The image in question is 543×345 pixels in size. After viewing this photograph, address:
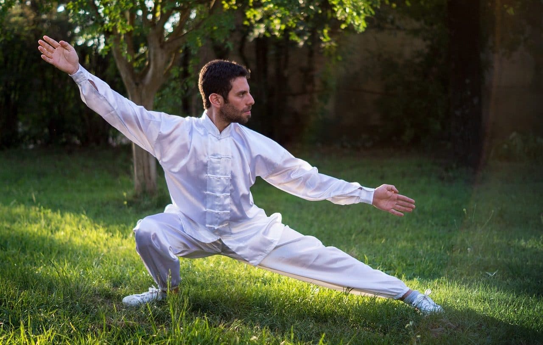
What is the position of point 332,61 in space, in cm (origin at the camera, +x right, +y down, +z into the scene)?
(135, -245, 1313)

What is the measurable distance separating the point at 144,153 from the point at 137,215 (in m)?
1.16

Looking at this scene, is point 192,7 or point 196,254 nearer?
point 196,254

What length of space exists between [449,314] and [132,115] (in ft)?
8.33

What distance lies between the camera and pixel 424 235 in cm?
688

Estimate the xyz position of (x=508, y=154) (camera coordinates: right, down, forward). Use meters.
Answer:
(5.17, -0.39, 13.01)

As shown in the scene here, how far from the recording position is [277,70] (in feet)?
53.6

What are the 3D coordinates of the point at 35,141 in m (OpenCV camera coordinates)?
(-5.98, -0.79, 15.07)

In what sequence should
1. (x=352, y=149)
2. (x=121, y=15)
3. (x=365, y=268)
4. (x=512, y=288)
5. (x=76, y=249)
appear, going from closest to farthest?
(x=365, y=268) → (x=512, y=288) → (x=76, y=249) → (x=121, y=15) → (x=352, y=149)

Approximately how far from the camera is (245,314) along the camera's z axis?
4.17 m

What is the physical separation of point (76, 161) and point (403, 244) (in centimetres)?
850

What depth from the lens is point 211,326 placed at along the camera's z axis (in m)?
3.94

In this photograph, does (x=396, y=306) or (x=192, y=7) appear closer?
(x=396, y=306)

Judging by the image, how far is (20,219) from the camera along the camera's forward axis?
7305mm

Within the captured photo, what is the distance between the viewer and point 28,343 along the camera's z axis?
3453mm

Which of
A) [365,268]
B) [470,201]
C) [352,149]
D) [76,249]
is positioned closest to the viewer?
[365,268]

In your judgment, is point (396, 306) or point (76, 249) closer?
point (396, 306)

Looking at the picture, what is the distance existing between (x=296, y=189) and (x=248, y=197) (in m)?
0.35

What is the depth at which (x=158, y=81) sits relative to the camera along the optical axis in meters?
8.42

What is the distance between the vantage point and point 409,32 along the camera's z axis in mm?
14727

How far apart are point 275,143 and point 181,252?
1.03 metres

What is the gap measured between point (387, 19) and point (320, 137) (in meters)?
4.08

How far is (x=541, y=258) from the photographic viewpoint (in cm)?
589
